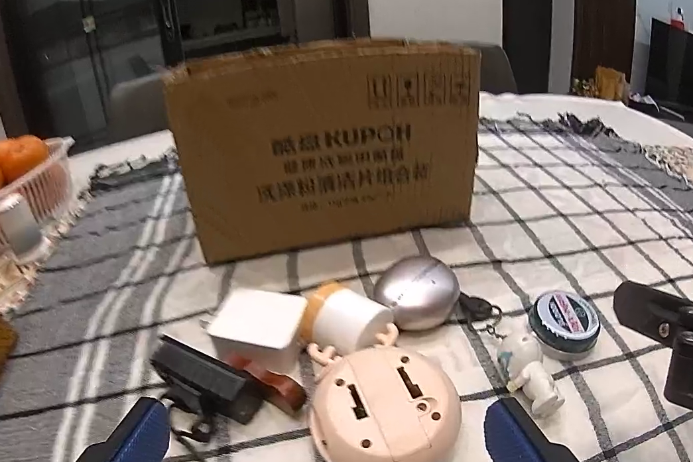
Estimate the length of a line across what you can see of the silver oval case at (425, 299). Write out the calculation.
Actual span ≈ 4.9 cm
Opposite edges: (395, 262), (444, 322)
Span in pixels = √((444 − 395)² + (322 − 262)²) = 77 px
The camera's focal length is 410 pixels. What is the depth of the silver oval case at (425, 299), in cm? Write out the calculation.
Depth = focal length × actual span ÷ span in pixels = 410 × 4.9 ÷ 77 = 26.1 cm
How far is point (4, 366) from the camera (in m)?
0.250
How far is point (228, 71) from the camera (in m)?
0.230
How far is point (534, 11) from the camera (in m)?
2.260
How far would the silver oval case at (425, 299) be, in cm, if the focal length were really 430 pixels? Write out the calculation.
Depth = focal length × actual span ÷ span in pixels = 430 × 4.9 ÷ 77 = 27.4 cm
